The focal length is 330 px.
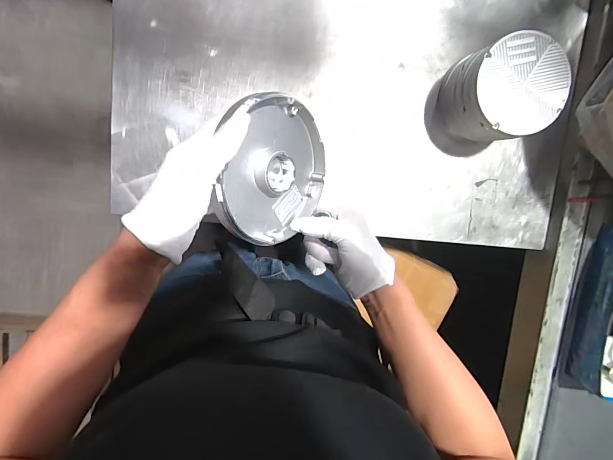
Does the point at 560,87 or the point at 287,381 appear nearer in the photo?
the point at 287,381

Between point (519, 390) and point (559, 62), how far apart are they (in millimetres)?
632

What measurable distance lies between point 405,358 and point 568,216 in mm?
509

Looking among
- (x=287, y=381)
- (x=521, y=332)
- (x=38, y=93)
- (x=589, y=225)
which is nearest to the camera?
(x=287, y=381)

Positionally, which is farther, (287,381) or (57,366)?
(57,366)

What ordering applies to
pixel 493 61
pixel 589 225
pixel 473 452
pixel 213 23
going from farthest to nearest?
1. pixel 589 225
2. pixel 213 23
3. pixel 493 61
4. pixel 473 452

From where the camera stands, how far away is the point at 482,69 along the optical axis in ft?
1.558

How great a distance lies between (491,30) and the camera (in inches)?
23.38

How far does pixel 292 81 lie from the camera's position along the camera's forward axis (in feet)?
1.862

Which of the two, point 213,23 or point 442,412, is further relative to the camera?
point 213,23

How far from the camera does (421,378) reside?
13.88 inches

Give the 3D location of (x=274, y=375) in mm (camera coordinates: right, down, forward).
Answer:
(-22, 102, 234)

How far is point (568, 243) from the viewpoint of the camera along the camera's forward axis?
2.113 feet

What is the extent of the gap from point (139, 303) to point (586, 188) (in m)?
0.786

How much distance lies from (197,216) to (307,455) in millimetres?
172

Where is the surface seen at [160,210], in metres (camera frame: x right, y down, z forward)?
(-0.106, -0.015, 0.243)

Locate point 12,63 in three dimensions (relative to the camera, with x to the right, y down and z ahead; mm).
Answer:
(-1074, -608, 1222)

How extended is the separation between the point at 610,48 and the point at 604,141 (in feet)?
0.628

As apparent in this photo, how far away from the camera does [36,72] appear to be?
4.080ft

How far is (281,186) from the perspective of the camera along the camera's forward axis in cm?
32.9

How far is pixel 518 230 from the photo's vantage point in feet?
2.158

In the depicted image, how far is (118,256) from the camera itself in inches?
9.44

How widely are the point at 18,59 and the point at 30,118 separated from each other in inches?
8.37
